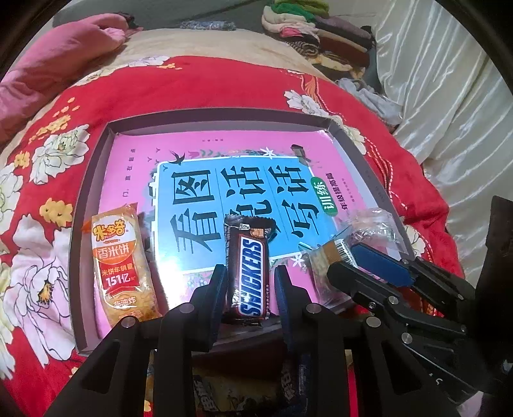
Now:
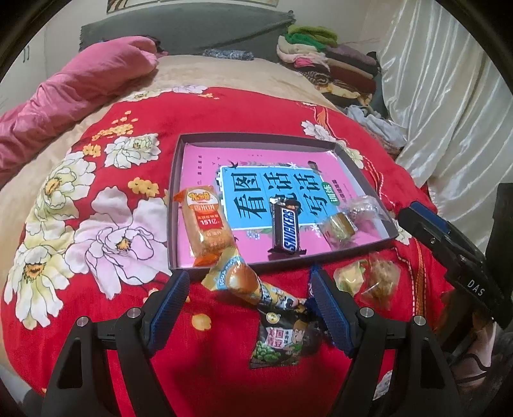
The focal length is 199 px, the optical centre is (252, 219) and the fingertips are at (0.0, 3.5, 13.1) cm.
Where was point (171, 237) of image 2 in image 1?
[78, 299]
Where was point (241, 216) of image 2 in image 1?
[179, 249]
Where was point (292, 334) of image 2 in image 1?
out of view
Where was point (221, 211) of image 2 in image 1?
[140, 253]
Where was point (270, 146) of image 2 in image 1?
[237, 124]
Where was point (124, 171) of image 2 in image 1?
[40, 188]
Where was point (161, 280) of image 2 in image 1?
[77, 359]
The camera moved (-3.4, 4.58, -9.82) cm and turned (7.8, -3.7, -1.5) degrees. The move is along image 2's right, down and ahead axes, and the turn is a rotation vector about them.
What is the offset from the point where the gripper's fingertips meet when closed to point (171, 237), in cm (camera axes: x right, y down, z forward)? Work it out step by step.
In image 1: (78, 299)
Lens distortion: too large to triangulate
Depth by eye ≈ 18.5 cm
Right of the camera ≈ -8.1 cm
Down from the camera ≈ 1.8 cm
From the fingertips = (right, down, depth) − fingertips = (-8.1, 1.8, 18.5) − (0.0, 3.5, 13.1) = (-8.1, -1.7, 5.4) cm
Between the fingers? no
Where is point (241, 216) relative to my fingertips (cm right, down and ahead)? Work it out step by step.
In image 1: (179, 249)
Lens distortion: small
Without the rotation = (179, 249) rotated by (-7.8, 3.7, 1.5) degrees = (190, 275)
Parallax in y = 275 − 216 = 59 px
Pixels from centre = 275 − 219 = 56 px
Depth = (focal length × move down − pixels from centre × move ahead) ÷ parallax = (199 × 4.58 − 56 × (-9.82)) ÷ 59 = (911.42 − (-549.92)) ÷ 59 = 1461.34 ÷ 59 = 24.8 cm
Right of the camera = (x − centre x) × depth ÷ focal length = (241 − 252) × 24.8 ÷ 199 = -1.4 cm
Down from the camera = (y − centre y) × depth ÷ focal length = (216 − 219) × 24.8 ÷ 199 = -0.4 cm
From the fingertips = (right, down, depth) − fingertips = (-1.4, -0.4, 24.8) − (0.0, 3.5, 13.1) = (-1.4, -3.9, 11.7) cm
Between the fingers? no
